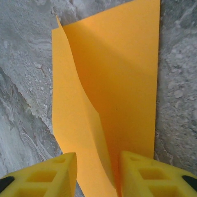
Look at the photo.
| finger alignment to the paper plane at column 128, row 82 | 0.7 in to the right, 1.5 in up |
| the paper plane at column 128, row 82 along-axis offset from fingertips | 0.9 in |
